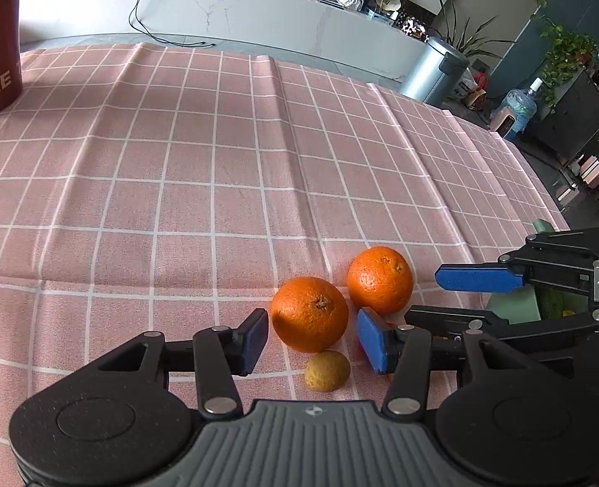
1. Please verify whether the lens is less than 3 metres from the white marble console seen at column 227, row 6. True or false?
true
2. Please verify whether the lens is less than 0.63 metres from the point at column 387, row 112. True or false?
true
3. Please verify whether the lens is less than 2 metres from the grey bin seen at column 433, row 72. True or false?
true
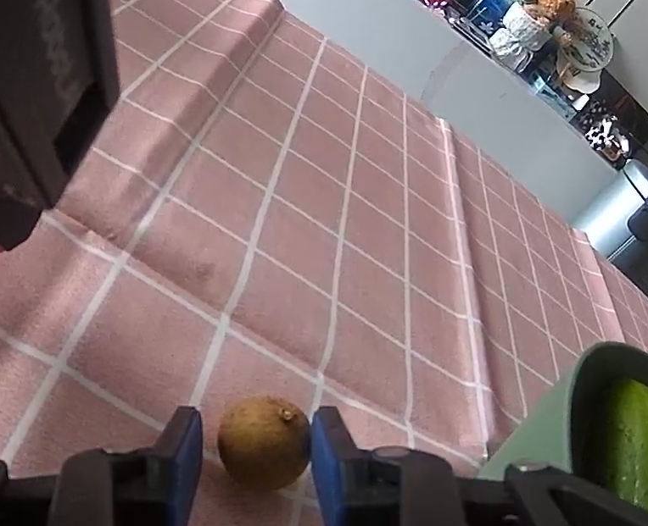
4. Please verify whether the lens is less than 0.08 metres from the brown fruit seen at column 265, row 440. True or false?
false
5. Please verify whether the lens is less than 0.16 metres from the point at column 292, row 282. True or false?
false
6. Please verify whether the lens is less than 0.1 metres from the cucumber seen at column 637, row 447. True or false?
false
